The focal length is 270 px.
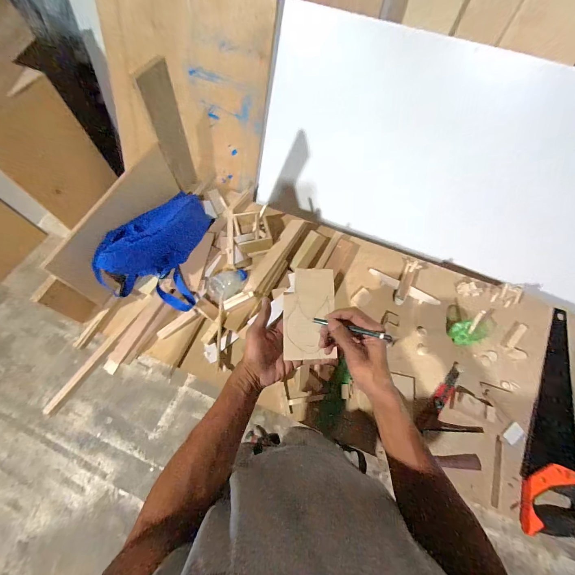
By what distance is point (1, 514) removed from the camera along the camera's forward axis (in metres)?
1.142

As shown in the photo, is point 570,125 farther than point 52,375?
No

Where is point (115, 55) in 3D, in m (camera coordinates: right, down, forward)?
(-0.671, -0.905, 1.051)

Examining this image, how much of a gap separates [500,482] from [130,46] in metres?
1.756

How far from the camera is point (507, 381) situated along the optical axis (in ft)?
2.111

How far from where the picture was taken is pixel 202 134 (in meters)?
1.164

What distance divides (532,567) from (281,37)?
2207 millimetres

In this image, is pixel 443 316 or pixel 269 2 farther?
pixel 269 2

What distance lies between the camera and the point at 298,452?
0.426 m

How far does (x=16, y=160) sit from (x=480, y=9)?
1699mm

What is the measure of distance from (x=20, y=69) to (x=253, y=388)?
4.771ft

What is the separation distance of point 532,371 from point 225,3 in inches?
54.31

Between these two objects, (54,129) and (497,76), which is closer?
(497,76)

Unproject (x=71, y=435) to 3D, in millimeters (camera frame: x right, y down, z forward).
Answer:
(-1020, 698, 1270)

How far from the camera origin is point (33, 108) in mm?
1065

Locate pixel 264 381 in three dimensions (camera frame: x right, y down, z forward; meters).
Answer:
(-0.038, 0.155, 0.444)

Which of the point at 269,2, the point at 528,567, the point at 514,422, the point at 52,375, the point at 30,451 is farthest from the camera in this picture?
the point at 52,375

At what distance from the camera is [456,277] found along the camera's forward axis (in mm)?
765

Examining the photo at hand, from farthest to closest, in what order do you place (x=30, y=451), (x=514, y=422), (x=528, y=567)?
(x=30, y=451) → (x=528, y=567) → (x=514, y=422)

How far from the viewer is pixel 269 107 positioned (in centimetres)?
103.6

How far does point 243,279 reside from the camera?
0.725 m

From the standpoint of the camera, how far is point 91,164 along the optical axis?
1.343m

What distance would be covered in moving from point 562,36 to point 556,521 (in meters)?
1.202
